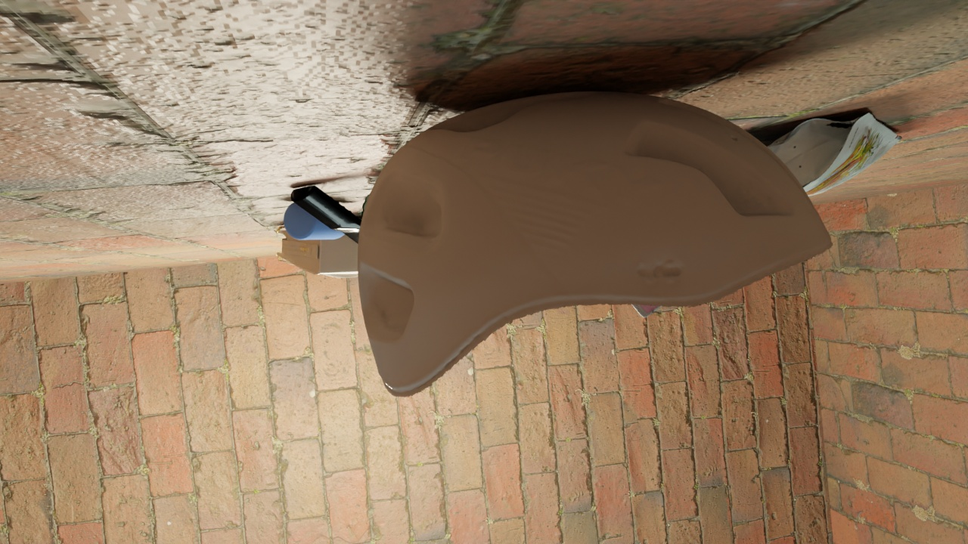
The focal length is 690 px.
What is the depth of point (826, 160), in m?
0.705
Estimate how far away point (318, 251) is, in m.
1.193
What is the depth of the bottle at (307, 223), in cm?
90.8
